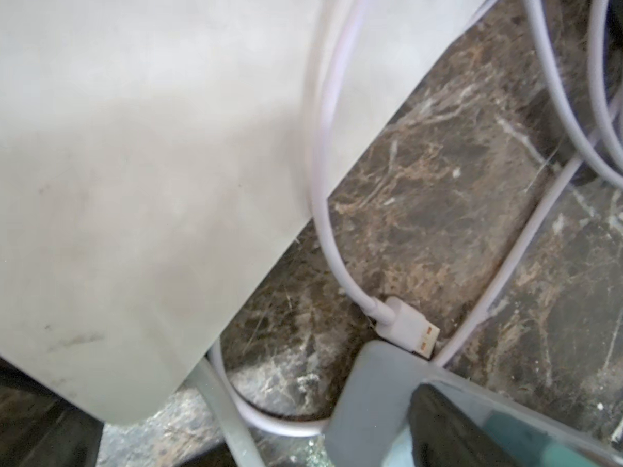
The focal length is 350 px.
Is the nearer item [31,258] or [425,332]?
[31,258]

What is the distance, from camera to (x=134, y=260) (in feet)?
0.24

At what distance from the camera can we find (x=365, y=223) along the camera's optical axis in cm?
12.7

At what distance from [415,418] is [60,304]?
92 mm

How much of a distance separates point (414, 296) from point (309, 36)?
98 millimetres

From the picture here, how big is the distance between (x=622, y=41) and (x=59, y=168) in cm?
23.0

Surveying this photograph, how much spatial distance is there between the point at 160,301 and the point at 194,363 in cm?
1.8

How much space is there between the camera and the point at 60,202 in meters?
0.06

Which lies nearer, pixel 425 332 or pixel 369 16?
pixel 369 16

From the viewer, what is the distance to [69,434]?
0.07 meters

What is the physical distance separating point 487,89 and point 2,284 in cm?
16.4

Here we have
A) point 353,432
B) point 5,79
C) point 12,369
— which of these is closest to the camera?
point 5,79

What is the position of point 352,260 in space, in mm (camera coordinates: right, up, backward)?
(13, -9, -127)

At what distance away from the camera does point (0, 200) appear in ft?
0.19

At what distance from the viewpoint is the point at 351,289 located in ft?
0.40

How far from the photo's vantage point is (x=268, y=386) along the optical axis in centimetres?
11.9

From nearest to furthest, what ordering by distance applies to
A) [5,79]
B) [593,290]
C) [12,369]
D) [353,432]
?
[5,79]
[12,369]
[353,432]
[593,290]

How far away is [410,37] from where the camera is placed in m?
0.10

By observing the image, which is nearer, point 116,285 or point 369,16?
point 116,285

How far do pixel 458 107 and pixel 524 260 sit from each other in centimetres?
7.5

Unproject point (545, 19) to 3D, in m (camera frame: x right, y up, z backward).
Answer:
(0.091, 0.080, -0.151)

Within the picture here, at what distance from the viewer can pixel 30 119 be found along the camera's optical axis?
0.06 metres

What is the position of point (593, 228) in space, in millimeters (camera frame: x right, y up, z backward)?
(131, 4, -193)
